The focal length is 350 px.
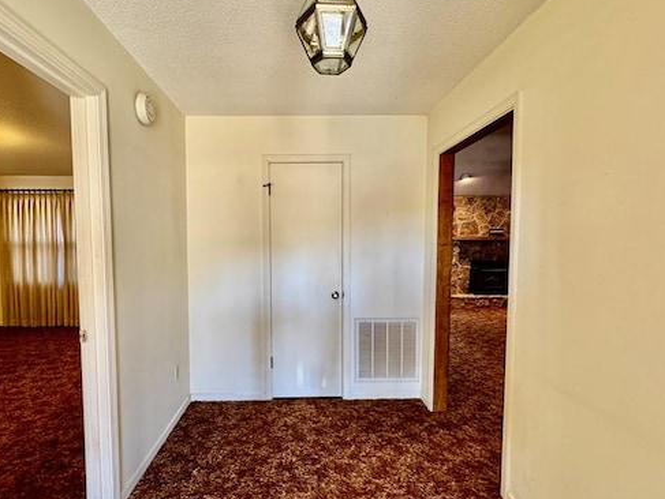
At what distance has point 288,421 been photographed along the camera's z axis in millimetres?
2539

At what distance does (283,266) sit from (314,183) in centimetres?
73

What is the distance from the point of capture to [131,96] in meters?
1.85

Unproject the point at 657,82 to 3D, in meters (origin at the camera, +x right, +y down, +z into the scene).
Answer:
(0.92, -0.48, 1.13)

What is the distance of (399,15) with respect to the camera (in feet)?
5.37

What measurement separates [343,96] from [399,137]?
676 mm

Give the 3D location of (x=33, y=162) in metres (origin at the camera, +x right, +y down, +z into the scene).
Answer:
(-3.81, -1.10, 4.17)

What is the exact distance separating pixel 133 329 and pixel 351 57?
1.67m

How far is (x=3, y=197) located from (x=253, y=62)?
5.21 m

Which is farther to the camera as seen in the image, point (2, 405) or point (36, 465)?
point (2, 405)

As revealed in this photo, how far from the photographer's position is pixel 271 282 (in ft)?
9.48

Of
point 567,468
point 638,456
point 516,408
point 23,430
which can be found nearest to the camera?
point 638,456

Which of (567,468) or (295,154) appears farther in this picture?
(295,154)

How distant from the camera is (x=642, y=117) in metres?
1.18

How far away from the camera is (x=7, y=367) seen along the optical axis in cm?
331

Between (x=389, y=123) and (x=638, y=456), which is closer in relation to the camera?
(x=638, y=456)

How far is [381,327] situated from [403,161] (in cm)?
138

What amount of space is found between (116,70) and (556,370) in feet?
7.94

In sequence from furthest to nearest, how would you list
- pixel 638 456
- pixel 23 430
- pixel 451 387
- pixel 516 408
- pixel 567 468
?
pixel 451 387, pixel 23 430, pixel 516 408, pixel 567 468, pixel 638 456

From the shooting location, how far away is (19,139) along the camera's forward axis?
10.7ft

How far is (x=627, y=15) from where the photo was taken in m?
1.23

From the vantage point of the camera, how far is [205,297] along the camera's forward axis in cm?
283

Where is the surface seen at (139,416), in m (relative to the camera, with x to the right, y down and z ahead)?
(-1.10, 0.95, 1.86)
